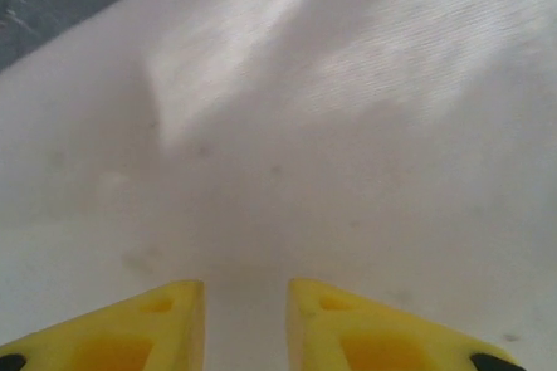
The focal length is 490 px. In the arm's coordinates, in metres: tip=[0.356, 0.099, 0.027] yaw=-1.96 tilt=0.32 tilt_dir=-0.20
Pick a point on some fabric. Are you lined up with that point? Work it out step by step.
Fabric: at (379, 98)
Where the gripper would land: (250, 272)
Gap right in the image ≈ 0.026 m
Gap up in the image ≈ 0.038 m
Image right, in the arm's axes = (cos(yaw), sin(yaw)) = (cos(-1.96), sin(-1.96)) = (-0.379, -0.925)
Image up, in the arm's axes = (-sin(yaw), cos(yaw)) = (0.925, -0.379)
Move = gap right × image right + gap up × image up = 0.026 × (-0.379, -0.925) + 0.038 × (0.925, -0.379) = (0.025, -0.038) m
Target = tip + move = (0.356, 0.099) + (0.025, -0.038) = (0.381, 0.061) m
Distance to move = √(0.025² + (-0.038)²) = 0.045 m
Lined up (within 0.02 m)? 0.045 ≥ 0.02, so no
